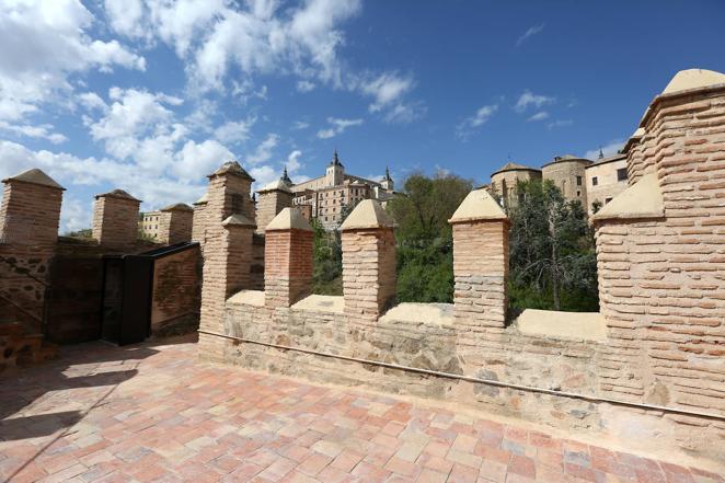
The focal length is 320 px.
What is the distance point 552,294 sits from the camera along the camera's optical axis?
15.1 m

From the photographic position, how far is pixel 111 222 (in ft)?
30.3

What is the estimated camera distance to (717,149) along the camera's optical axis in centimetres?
278

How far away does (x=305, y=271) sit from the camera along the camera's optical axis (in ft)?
17.8

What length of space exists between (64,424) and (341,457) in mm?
3327

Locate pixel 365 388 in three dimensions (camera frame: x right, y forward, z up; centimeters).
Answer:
(4, 435, -201)

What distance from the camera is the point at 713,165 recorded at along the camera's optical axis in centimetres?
279

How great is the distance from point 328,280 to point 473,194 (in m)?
17.8

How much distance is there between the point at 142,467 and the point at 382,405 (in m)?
2.44

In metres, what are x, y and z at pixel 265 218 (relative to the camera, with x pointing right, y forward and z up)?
(-2.52, 8.27, 0.60)

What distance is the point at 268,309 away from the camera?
533 centimetres

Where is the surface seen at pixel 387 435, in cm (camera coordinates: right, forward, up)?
(25, 323, -197)

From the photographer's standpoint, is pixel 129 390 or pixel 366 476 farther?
pixel 129 390

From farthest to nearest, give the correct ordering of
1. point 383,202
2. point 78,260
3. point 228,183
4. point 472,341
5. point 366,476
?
point 383,202, point 78,260, point 228,183, point 472,341, point 366,476

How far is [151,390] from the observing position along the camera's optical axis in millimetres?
4641

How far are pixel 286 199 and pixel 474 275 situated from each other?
5.83 meters

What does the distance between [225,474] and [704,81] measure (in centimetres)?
543

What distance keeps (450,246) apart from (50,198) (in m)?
18.2

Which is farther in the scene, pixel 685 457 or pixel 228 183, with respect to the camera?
pixel 228 183

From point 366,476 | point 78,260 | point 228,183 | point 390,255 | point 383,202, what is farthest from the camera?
point 383,202

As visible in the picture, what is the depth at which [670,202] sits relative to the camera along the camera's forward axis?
291cm

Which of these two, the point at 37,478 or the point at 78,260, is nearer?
the point at 37,478

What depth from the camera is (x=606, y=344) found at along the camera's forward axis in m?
3.08
